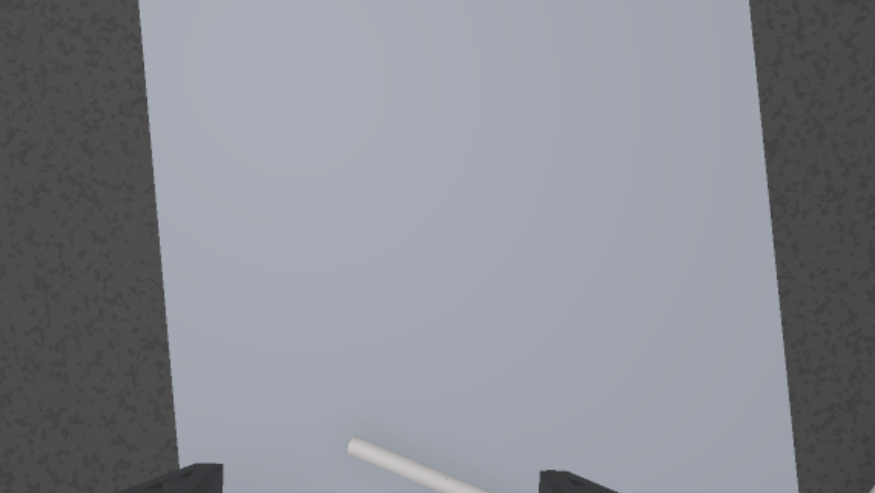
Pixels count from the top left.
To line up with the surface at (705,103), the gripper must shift right.
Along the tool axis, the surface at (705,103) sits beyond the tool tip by 8.4 centimeters.
